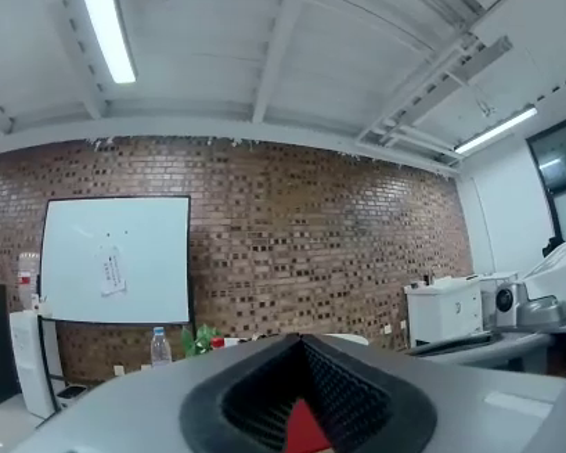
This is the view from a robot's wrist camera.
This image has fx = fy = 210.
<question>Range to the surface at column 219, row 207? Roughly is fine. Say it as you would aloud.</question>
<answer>One hundred eighty-seven centimetres.</answer>
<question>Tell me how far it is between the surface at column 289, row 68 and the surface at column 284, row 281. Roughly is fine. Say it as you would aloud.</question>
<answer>Two hundred two centimetres.</answer>
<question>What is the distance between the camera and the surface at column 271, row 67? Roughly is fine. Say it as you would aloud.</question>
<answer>One hundred fifty-six centimetres.</answer>
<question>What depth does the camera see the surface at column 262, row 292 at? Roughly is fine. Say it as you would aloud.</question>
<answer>One hundred seventy-eight centimetres.</answer>
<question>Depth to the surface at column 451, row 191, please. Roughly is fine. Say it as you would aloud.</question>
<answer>Three hundred four centimetres.</answer>
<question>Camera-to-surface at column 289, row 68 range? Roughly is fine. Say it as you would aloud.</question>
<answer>One hundred seventy-four centimetres.</answer>
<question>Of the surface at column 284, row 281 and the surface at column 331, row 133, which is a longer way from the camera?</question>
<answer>The surface at column 331, row 133.</answer>
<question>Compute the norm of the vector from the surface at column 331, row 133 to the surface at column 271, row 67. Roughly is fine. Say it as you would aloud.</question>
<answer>One hundred twenty centimetres.</answer>
